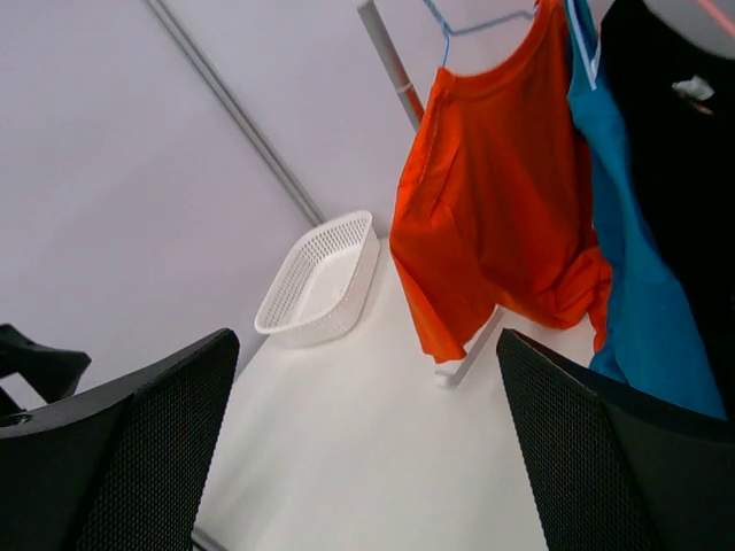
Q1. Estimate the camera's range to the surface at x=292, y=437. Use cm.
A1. ~75.8cm

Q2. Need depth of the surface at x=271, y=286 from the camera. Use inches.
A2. ~40.6in

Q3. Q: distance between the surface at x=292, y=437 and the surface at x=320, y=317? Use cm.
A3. ~21.9cm

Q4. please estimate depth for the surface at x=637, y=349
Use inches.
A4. ~14.3in

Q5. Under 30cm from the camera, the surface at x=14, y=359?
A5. no

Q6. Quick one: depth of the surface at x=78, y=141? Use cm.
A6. ~79.0cm

